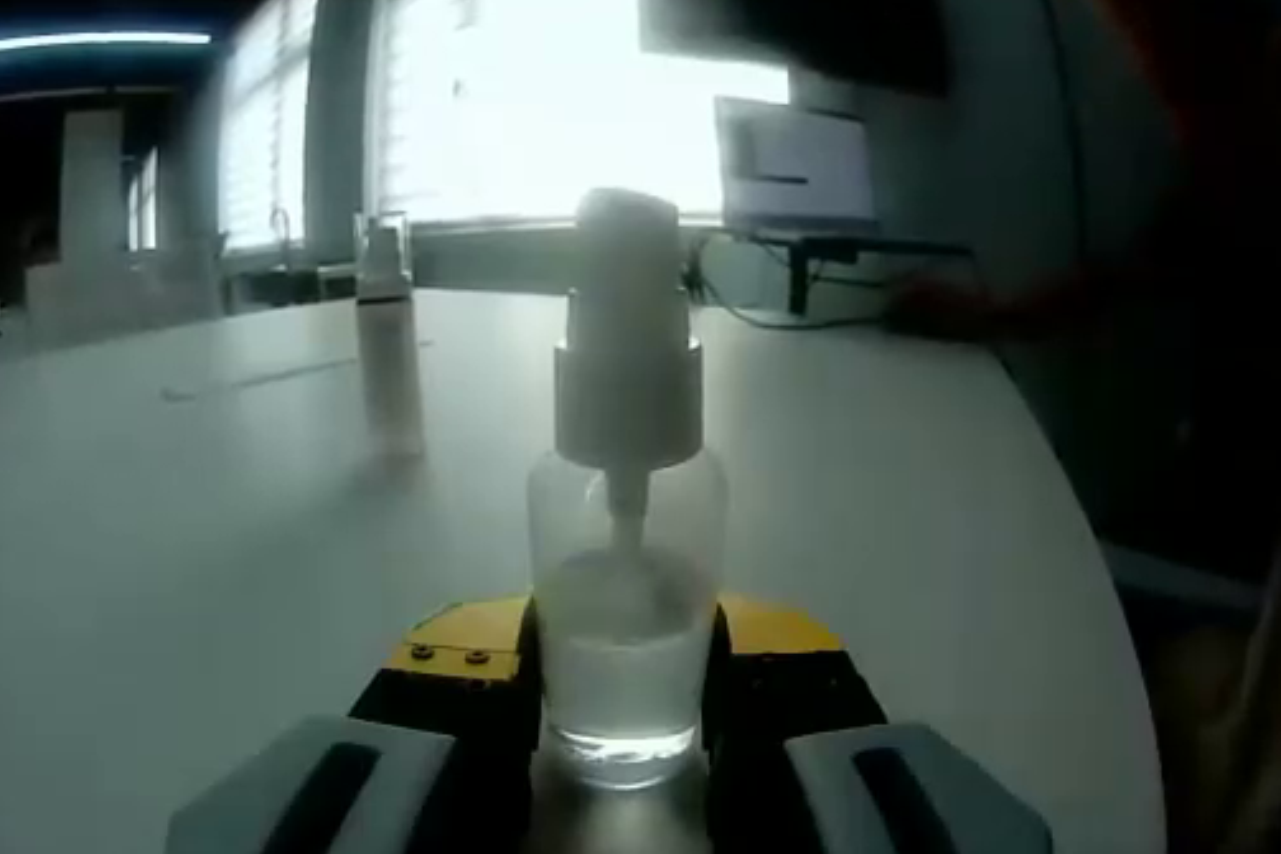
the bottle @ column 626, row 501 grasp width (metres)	0.030
